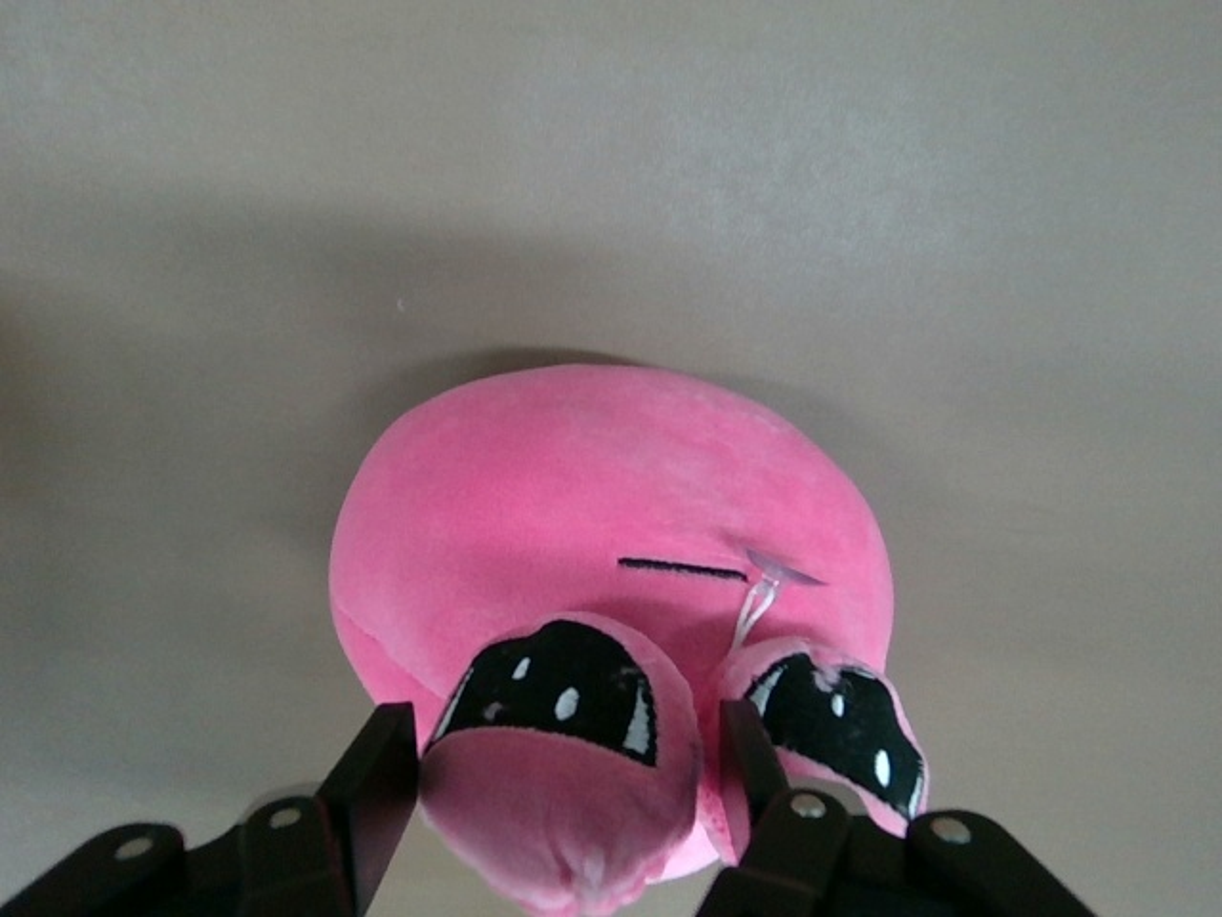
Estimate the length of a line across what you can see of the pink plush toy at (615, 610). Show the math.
Real size ≈ 15.7 cm
Endpoints: (549, 369), (688, 872)
Size in pixels = √((688 − 549)² + (872 − 369)²) = 522 px
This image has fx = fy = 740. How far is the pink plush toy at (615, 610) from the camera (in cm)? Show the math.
Depth = focal length × real size / size in pixels = 740 × 15.7 / 522 = 22.3 cm
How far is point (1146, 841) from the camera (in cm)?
36.9
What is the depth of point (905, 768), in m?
0.159
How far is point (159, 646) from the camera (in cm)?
32.1
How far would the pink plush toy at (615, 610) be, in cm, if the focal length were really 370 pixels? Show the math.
Depth = focal length × real size / size in pixels = 370 × 15.7 / 522 = 11.1 cm
